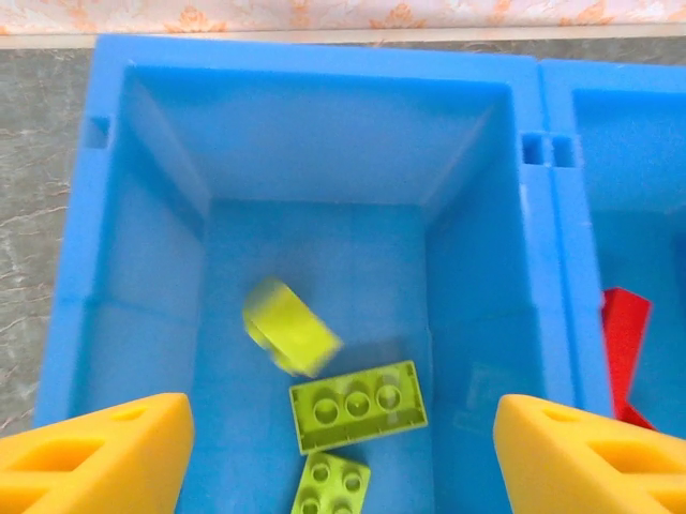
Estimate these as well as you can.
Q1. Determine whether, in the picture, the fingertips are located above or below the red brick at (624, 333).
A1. Below.

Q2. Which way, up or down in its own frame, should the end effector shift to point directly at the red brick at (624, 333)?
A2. Down.

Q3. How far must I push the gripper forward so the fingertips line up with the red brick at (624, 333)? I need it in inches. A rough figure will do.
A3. Roughly 4 in.

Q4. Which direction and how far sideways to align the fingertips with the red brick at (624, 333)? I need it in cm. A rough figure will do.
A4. 14 cm to the right.

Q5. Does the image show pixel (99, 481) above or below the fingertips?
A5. Below.

